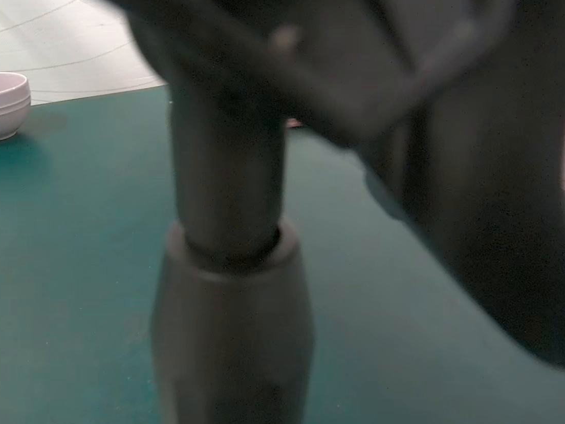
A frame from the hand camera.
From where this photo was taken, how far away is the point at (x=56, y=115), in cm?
I'd say 50.4 centimetres.

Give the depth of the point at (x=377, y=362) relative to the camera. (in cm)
Somewhere near 23.7 centimetres.

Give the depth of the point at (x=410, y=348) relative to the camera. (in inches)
I'd estimate 9.8 inches.

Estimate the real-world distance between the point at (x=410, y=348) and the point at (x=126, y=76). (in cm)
Approximately 65.8 centimetres.

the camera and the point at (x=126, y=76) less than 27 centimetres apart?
no

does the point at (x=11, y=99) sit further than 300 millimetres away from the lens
yes

